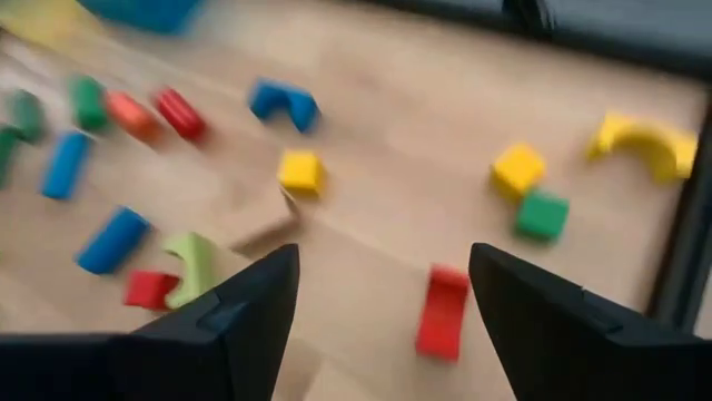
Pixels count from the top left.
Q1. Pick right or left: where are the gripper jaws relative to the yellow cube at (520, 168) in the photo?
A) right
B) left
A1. B

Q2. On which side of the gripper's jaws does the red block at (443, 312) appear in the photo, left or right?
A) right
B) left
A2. A

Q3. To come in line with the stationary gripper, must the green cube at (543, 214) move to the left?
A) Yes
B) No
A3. A

